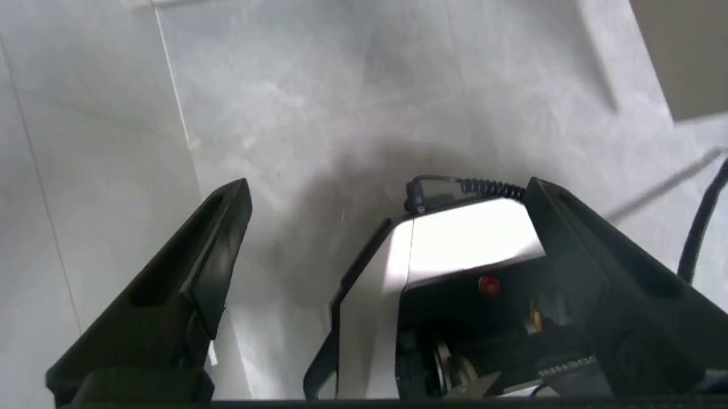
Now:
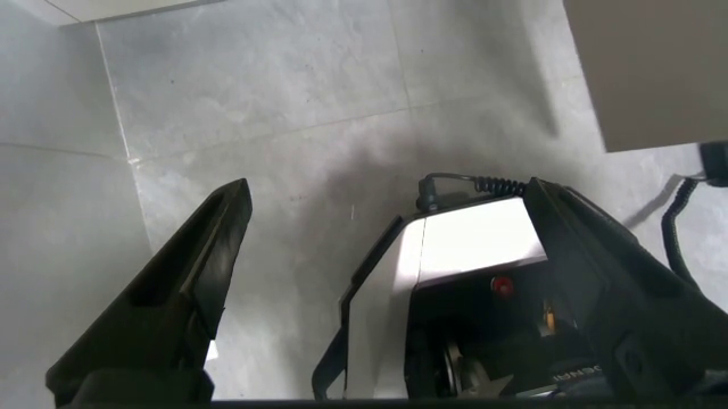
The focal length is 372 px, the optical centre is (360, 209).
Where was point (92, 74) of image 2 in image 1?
[156, 57]
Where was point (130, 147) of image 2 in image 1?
[189, 130]
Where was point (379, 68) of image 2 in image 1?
[434, 53]
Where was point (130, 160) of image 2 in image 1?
[189, 144]
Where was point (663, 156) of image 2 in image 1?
[701, 136]
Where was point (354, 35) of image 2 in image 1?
[410, 21]
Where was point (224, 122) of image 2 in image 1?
[283, 106]
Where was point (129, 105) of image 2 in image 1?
[188, 89]
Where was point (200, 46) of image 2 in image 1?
[260, 30]
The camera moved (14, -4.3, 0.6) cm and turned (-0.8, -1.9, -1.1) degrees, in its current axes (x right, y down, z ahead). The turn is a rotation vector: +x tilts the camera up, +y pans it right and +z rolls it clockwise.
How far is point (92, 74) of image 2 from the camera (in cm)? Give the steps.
Match in image 1: (156, 57)
Lens distortion: small
Without the rotation = (156, 57) rotated by (0.8, 1.9, 1.1) degrees = (174, 50)
Parallax in x = 174 - 92 = 82 px
Pixels from centre = 174 - 360 = -186 px
Depth = (focal length * move right - pixels from centre * move ahead) / parallax = (372 * 14 - (-186) * 0.6) / 82 = (5208 - (-111.6)) / 82 = 5319.6 / 82 = 64.9 cm
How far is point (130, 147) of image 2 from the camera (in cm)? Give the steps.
Match in image 1: (189, 130)
Lens distortion: small
Without the rotation = (189, 130) rotated by (0.8, 1.9, 1.1) degrees = (205, 123)
Parallax in x = 205 - 130 = 75 px
Pixels from centre = 205 - 360 = -155 px
Depth = (focal length * move right - pixels from centre * move ahead) / parallax = (372 * 14 - (-155) * 0.6) / 75 = (5208 - (-93)) / 75 = 5301 / 75 = 70.7 cm
